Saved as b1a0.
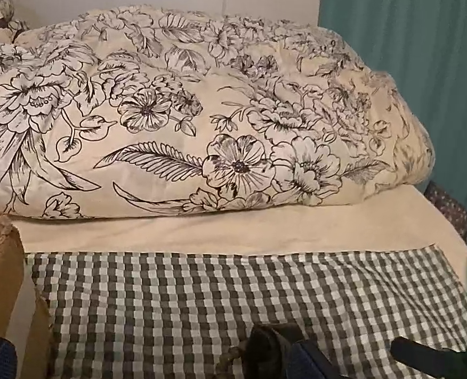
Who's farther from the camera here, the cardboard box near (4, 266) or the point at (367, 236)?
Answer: The point at (367, 236)
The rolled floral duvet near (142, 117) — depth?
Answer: 0.402m
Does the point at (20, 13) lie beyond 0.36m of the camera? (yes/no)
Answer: Yes
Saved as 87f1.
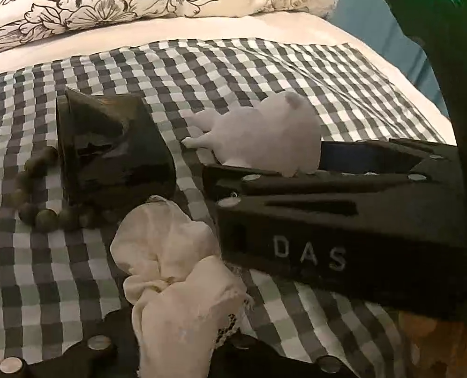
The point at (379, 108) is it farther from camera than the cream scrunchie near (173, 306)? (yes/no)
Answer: Yes
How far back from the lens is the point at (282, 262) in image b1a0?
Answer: 0.385m
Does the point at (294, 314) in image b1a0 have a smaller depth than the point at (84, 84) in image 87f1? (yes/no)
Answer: No
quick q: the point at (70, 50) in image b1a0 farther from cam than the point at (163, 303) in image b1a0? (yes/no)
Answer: Yes
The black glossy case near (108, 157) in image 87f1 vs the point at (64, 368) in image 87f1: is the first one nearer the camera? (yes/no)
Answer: No
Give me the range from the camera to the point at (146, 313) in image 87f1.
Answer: 0.080m
